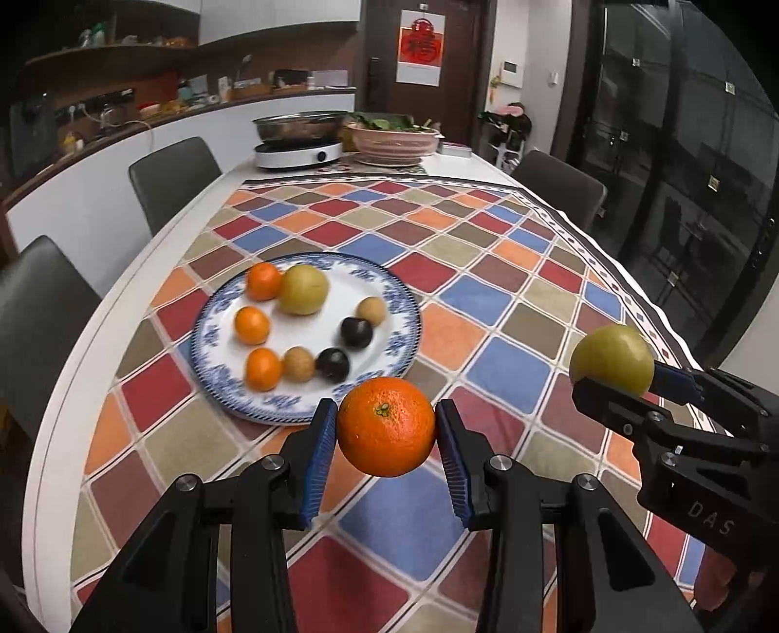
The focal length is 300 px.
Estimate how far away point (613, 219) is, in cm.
121.3
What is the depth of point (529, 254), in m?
0.41
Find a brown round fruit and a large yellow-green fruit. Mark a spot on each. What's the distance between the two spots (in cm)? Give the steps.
Brown round fruit: pixel (298, 361), depth ≈ 21.7 cm
Large yellow-green fruit: pixel (612, 354), depth ≈ 11.4 cm
Offset in the image plane ≈ 17.5 cm
Depth offset = 21.7 − 11.4 = 10.3 cm
Straight-line distance = √(offset in the image plane² + depth offset²) = √(17.5² + 10.3²) = 20.3 cm
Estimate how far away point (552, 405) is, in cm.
22.5
